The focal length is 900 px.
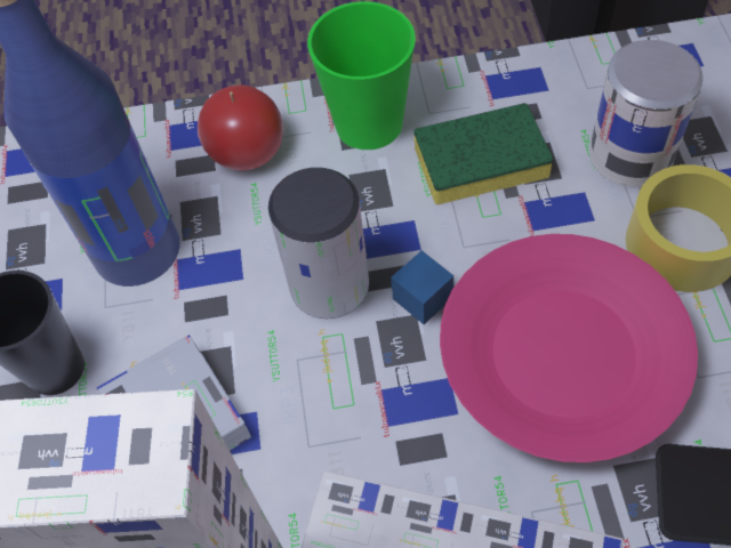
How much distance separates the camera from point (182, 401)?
391 mm

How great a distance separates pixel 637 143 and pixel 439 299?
20.8 cm

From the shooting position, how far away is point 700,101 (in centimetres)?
83.0

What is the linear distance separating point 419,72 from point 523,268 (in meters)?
0.247

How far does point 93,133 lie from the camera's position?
0.611m

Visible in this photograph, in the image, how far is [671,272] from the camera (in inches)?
27.95

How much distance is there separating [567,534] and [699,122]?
1.404ft

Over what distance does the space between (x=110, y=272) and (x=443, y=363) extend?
285 millimetres

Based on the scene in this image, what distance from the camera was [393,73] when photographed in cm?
73.3

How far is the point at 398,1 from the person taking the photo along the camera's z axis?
2103 millimetres

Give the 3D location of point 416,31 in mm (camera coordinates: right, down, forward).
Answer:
(116, -552, 2050)

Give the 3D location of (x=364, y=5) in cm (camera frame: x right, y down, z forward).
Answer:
(0.0, -23.0, 77.1)

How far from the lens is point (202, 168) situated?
82.5 centimetres

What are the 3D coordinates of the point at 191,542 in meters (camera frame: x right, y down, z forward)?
(-0.076, 0.118, 0.398)

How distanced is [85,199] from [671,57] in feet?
1.525

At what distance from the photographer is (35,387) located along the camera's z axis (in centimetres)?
69.9

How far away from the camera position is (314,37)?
761 millimetres
